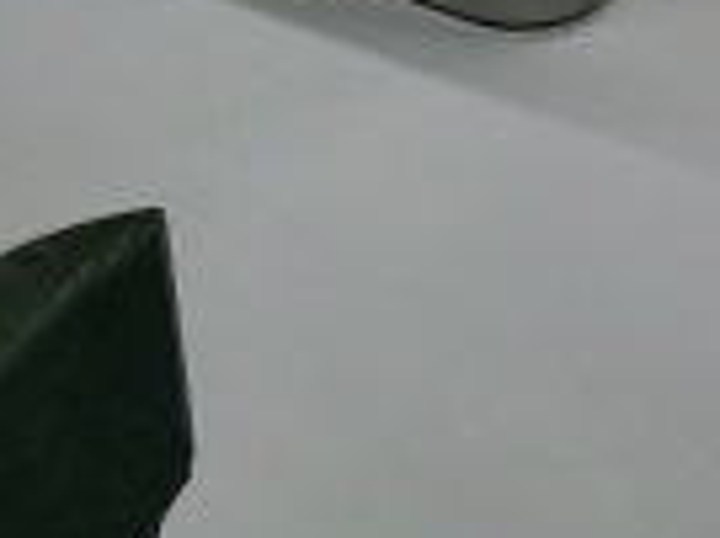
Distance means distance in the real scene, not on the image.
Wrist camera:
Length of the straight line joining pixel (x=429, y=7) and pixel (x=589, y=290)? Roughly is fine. 96mm
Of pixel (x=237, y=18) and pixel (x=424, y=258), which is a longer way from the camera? pixel (x=237, y=18)
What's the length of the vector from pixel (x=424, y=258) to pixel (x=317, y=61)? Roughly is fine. 68mm
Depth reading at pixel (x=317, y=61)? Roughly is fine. 251mm
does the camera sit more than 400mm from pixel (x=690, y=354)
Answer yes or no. no
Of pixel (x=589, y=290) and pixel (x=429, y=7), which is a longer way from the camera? pixel (x=429, y=7)
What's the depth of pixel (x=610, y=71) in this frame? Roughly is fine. 239mm
